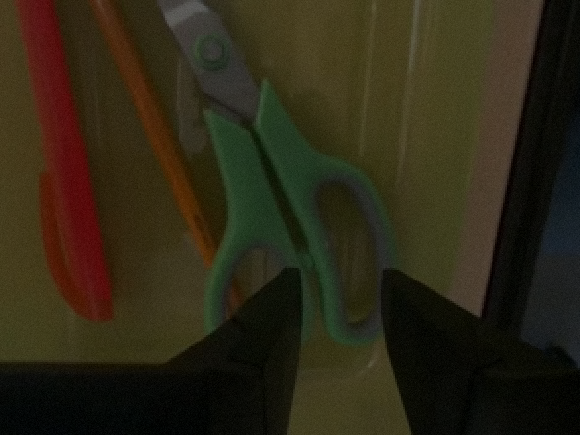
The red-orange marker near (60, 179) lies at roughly 128 mm from the camera.
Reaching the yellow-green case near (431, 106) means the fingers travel 36 mm right, 44 mm up and 63 mm forward.
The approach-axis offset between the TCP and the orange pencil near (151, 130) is 38 mm.
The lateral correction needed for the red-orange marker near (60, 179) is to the left.
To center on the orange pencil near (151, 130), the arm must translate left.
